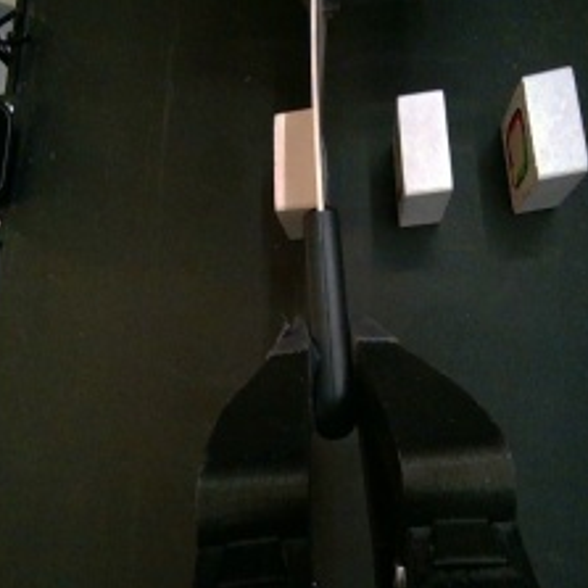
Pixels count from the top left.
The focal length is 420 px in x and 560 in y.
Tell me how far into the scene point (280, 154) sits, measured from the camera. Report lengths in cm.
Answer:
19.1 centimeters
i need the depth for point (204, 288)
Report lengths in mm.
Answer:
227 millimeters
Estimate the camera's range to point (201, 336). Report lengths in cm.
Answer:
22.4 centimeters
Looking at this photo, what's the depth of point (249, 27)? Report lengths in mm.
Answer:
249 millimeters
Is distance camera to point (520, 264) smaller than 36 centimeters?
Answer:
yep
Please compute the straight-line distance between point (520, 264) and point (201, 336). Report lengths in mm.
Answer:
165 millimeters
